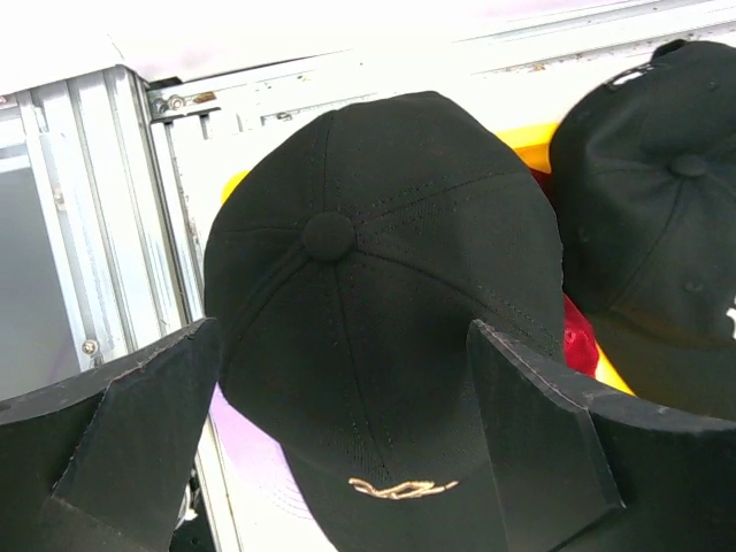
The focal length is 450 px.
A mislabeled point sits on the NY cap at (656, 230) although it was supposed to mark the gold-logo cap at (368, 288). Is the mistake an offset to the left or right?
right
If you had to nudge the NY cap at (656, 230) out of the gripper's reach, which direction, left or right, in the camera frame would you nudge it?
right
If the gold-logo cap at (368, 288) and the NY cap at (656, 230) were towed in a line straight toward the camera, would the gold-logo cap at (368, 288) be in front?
yes
